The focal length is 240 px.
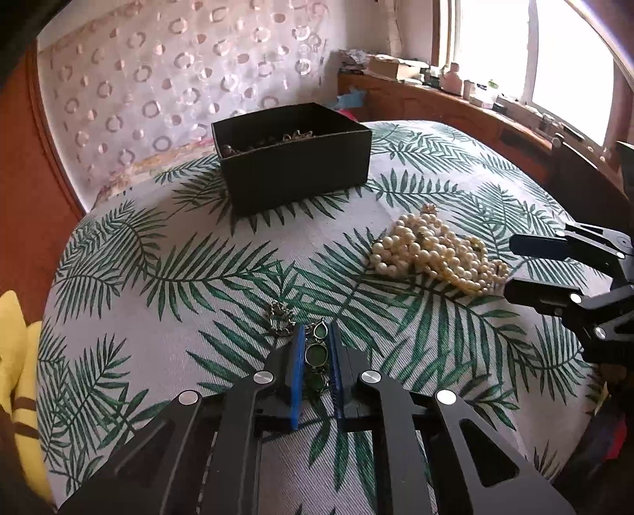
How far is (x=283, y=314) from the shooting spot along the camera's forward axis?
13.9 cm

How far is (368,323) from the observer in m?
0.134

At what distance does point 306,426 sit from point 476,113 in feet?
4.850

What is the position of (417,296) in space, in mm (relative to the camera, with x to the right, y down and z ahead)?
(63, 17, 143)

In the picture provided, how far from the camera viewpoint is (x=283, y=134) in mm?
257

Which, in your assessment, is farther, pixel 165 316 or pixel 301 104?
pixel 301 104

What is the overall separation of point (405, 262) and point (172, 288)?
16.0 cm

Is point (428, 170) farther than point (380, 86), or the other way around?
point (380, 86)

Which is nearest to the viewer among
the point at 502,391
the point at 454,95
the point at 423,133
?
the point at 502,391

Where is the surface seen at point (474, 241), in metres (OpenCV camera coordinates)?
(0.129, -0.023, 0.168)

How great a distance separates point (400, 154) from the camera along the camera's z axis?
0.269 metres

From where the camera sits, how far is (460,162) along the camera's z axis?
0.268 meters

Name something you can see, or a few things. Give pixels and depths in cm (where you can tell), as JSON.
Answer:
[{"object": "green-stone bracelet", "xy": [316, 353]}, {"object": "palm-leaf tablecloth", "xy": [166, 351], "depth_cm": 12.2}, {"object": "black box", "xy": [293, 158], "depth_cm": 17.2}]

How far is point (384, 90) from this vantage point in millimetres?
1372

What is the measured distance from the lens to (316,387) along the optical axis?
0.363 feet

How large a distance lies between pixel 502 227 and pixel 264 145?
27.3cm

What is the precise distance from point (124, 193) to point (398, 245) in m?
0.349

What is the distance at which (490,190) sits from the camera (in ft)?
0.743
